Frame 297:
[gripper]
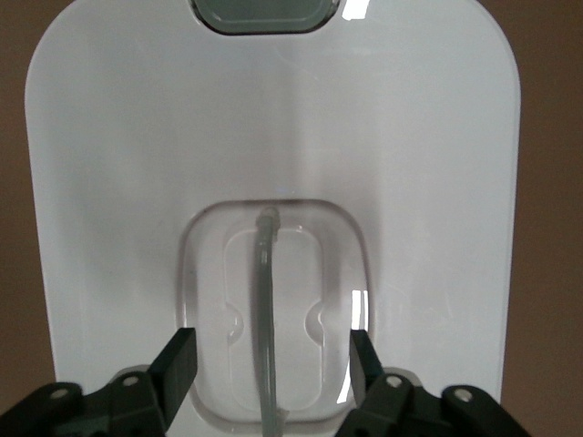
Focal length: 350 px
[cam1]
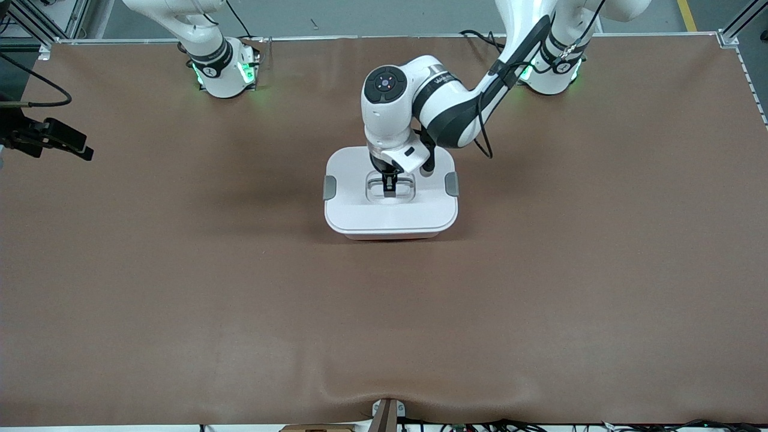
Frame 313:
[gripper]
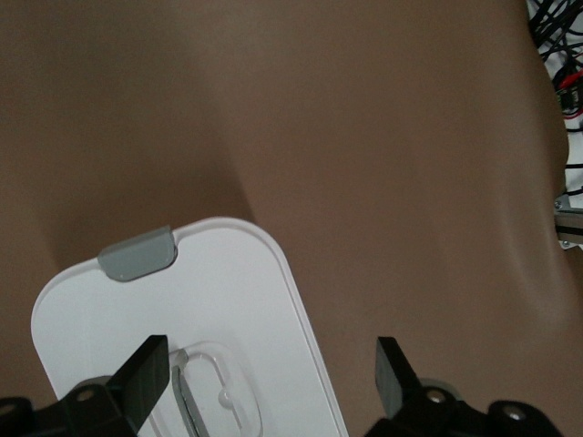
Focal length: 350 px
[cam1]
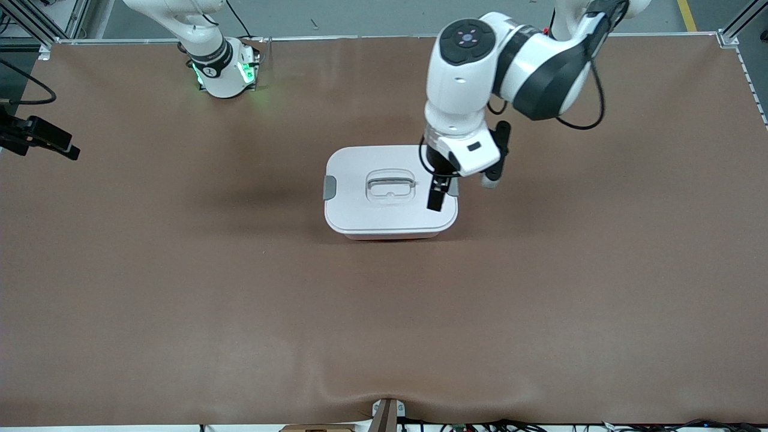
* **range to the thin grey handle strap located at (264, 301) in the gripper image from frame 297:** 0.17m
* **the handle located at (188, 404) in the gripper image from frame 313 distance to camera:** 0.32m
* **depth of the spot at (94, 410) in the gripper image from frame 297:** 0.10m
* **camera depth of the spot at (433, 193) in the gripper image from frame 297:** 0.16m
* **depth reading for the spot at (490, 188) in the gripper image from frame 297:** 0.16m
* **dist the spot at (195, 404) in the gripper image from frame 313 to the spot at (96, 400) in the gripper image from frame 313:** 0.26m
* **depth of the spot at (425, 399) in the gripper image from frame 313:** 0.10m
